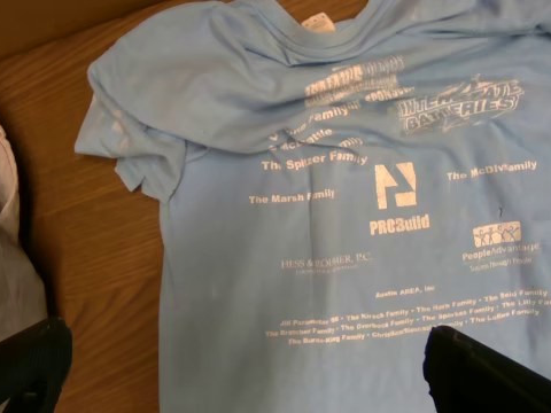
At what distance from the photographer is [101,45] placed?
1.175 ft

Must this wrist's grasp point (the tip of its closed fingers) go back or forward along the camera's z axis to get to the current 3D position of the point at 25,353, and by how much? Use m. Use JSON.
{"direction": "back", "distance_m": 0.021}

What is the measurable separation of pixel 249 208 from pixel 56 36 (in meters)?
0.256

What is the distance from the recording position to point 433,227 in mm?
356

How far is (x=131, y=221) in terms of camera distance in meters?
0.348

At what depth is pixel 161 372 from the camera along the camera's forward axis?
34.0 cm

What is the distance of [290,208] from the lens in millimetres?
353

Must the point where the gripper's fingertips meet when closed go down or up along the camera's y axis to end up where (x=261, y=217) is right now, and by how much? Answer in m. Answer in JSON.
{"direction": "up", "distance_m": 0.024}

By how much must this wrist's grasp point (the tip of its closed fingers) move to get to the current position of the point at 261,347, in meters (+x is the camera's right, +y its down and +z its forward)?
(-0.006, 0.096, 0.250)

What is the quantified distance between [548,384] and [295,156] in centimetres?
30.1

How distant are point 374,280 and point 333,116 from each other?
159 mm

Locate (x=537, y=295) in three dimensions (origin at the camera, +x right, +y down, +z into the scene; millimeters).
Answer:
(239, 82, 354)

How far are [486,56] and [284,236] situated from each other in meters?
0.259

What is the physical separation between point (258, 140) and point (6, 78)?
0.262m

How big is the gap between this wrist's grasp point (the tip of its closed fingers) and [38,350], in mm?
48

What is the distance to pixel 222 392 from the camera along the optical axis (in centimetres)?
34.1

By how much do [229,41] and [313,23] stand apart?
0.270 ft

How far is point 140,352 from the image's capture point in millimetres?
341

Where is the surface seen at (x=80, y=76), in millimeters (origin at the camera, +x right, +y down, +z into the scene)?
(-193, -129, 356)

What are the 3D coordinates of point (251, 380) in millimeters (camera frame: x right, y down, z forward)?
(-22, 161, 342)

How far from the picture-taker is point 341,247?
13.87 inches

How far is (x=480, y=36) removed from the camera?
36.9 cm
